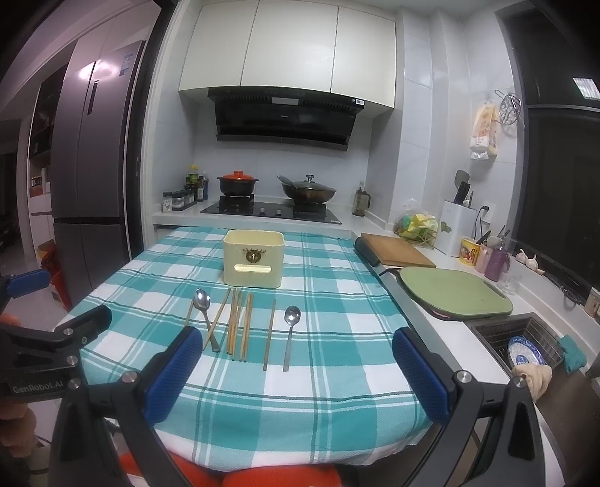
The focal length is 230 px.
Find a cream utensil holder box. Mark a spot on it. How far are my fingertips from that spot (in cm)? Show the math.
Where the fingertips would meet: pixel (297, 322), depth ≈ 12.9 cm
Cream utensil holder box: pixel (253, 254), depth ≈ 58.0 cm
Ahead = object depth − fingertip depth = 58.0 − 12.9 = 45.1 cm
Right of the fingertips ≈ -11.0 cm
Down from the fingertips ≈ -4.8 cm
Distance = √(ahead² + right² + down²) = √(45.1² + (-11.0)² + (-4.8)²) = 46.7 cm
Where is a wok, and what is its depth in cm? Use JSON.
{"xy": [303, 191], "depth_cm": 120.8}
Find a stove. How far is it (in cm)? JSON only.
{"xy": [230, 205], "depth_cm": 127.9}
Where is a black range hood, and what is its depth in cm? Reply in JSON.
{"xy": [288, 115], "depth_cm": 122.3}
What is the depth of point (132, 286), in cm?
52.6
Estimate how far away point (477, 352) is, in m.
0.322
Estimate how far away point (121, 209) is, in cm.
94.4
